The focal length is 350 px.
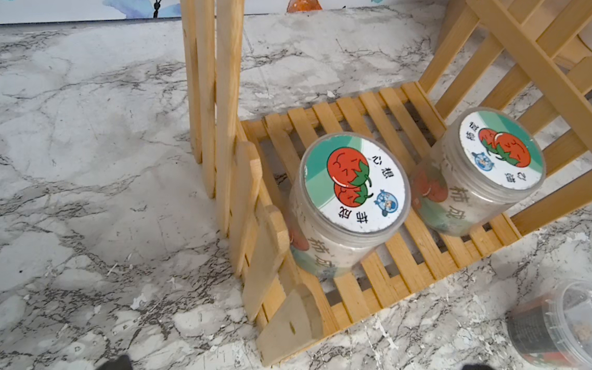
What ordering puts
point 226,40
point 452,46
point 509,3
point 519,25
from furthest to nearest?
point 509,3 > point 452,46 > point 519,25 > point 226,40

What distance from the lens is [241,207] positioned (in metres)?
0.209

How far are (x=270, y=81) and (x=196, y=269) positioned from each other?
22.6 centimetres

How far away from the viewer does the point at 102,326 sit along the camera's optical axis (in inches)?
10.63

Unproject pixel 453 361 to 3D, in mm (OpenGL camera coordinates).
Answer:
(141, -147, -315)

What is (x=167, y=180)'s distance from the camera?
0.335 meters

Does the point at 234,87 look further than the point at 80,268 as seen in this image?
No

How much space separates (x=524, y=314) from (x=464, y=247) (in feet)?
0.236

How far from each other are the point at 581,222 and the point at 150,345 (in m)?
0.485

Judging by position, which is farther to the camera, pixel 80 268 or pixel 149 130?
pixel 149 130

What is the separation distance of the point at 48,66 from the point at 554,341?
1.746ft

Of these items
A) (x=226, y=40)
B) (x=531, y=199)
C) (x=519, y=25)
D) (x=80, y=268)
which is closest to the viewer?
(x=226, y=40)

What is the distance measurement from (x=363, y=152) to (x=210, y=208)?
0.506ft

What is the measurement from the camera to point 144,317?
27.9 cm

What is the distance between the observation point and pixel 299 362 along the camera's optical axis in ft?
0.943

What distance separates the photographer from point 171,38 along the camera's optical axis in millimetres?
418

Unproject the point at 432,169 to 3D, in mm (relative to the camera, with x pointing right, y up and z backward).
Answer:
(124, 13, -319)

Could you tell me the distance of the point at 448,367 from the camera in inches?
12.26

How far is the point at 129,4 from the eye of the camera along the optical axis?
0.423 m

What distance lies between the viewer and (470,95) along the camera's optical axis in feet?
1.582

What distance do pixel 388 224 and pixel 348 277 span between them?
9.0 centimetres

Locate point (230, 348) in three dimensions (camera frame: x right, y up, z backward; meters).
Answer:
(-0.052, -0.122, -0.282)

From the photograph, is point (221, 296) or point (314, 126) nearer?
point (221, 296)
